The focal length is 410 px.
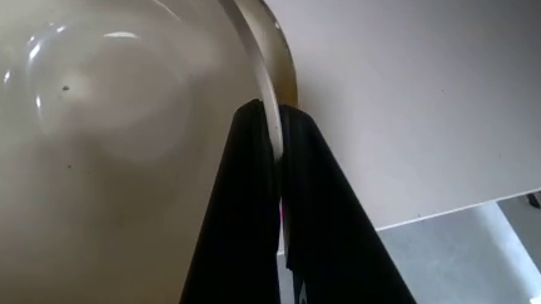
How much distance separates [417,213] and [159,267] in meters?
0.114

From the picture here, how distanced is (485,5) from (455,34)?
0.055 ft

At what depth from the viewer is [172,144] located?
7.01 inches

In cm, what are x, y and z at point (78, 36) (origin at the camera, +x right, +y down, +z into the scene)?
(-8.1, -4.9, 16.5)

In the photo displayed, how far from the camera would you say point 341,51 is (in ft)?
0.629

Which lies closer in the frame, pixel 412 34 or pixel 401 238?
pixel 412 34

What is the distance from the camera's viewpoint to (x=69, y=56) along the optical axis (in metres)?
0.168

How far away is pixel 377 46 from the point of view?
188 mm

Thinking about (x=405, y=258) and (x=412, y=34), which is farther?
(x=405, y=258)

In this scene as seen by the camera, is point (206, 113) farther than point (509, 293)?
No

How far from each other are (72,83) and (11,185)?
0.170 ft

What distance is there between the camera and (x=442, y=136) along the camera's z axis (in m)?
0.183

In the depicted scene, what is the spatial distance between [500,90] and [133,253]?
17.0 centimetres

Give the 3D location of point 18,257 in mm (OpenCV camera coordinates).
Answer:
(-103, 43, 162)

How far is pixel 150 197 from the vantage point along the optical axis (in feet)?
0.592

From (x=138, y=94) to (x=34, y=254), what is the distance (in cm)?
7.9

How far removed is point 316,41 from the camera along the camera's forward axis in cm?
19.4

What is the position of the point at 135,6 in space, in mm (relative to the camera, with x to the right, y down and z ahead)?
(-53, -58, 155)

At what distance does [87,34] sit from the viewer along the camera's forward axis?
6.46 inches

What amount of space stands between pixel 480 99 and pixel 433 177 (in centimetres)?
3.9

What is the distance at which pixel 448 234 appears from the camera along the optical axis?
21.32 inches
